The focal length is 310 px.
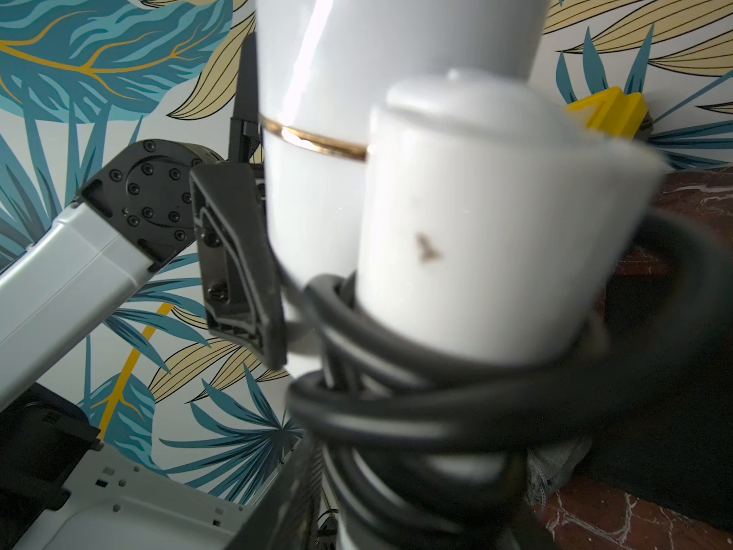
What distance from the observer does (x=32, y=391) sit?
0.891 feet

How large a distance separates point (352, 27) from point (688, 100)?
62.2 centimetres

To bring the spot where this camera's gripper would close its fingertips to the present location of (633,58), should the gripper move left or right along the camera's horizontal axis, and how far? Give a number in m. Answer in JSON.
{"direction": "right", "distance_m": 0.392}

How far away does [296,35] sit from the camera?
65 mm

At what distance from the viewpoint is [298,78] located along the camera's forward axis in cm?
6.8

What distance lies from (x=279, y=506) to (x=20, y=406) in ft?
1.064

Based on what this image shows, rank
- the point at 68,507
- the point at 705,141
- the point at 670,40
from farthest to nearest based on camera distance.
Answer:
the point at 705,141 → the point at 670,40 → the point at 68,507

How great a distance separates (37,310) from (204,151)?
0.455 ft

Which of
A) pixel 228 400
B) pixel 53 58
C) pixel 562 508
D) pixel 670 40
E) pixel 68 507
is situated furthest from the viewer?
pixel 228 400

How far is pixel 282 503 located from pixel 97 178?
209 millimetres

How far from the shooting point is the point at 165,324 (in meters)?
0.564

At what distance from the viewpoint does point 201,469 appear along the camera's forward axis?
61.9cm

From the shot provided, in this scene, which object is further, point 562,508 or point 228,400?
point 228,400

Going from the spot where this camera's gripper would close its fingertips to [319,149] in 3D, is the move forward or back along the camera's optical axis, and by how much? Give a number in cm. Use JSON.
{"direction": "back", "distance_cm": 2.4}

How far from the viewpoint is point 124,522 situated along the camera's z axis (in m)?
0.268

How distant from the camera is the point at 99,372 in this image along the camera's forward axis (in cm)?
53.8

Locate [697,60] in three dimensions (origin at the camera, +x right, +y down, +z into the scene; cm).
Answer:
(44.8, -27.0, 38.2)

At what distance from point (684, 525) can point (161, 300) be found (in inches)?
27.84

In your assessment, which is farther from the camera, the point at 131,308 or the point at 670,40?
the point at 131,308

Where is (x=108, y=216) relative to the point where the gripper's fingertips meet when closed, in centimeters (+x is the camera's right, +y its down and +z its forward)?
(-16.4, -8.3, 10.3)

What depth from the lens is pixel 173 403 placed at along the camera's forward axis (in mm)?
585

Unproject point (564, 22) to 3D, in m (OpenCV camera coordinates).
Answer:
(0.314, -0.372, 0.461)

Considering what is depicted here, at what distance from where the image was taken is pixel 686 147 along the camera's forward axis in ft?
1.479

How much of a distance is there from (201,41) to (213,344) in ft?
1.587

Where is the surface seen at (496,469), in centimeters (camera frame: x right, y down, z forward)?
(2.6, 3.5, 5.9)

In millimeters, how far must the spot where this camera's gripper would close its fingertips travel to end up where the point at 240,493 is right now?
721

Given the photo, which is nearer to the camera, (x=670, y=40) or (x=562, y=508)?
(x=562, y=508)
